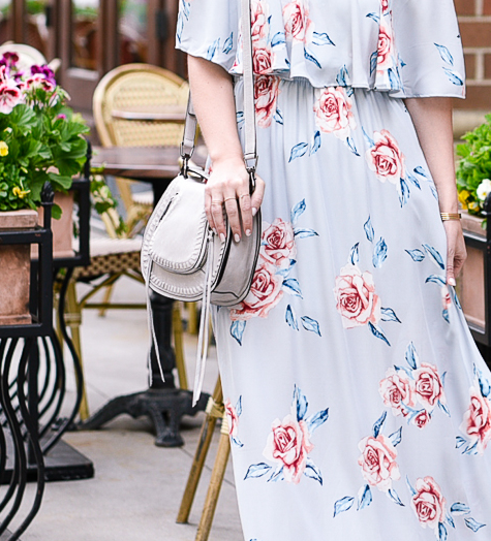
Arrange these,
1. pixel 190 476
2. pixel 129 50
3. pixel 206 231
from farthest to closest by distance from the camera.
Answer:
1. pixel 129 50
2. pixel 190 476
3. pixel 206 231

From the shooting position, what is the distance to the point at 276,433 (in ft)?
11.2

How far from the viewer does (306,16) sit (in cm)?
343

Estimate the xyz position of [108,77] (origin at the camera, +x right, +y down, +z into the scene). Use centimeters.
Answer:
(-62, -87, 839)

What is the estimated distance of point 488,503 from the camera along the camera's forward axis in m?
3.58

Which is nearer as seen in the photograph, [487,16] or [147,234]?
[147,234]

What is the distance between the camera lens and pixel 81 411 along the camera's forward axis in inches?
259

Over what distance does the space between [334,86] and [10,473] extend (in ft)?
8.17

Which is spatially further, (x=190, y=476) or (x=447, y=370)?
(x=190, y=476)

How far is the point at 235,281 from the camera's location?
3.36 m

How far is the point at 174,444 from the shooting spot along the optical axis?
6165 mm

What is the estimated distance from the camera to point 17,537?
180 inches

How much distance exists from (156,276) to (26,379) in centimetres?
210

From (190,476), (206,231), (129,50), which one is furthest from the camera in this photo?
(129,50)

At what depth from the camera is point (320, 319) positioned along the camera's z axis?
3.43m

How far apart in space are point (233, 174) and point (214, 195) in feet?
0.17

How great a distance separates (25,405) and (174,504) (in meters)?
0.74

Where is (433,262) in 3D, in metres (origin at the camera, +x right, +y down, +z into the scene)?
(0.36, -0.01, 3.54)

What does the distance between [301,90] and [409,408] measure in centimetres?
64

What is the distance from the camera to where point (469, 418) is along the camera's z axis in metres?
3.59

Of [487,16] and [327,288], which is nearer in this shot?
[327,288]

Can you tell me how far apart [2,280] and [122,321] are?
4541 millimetres

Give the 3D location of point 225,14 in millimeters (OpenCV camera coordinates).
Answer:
(-37, -476, 3439)
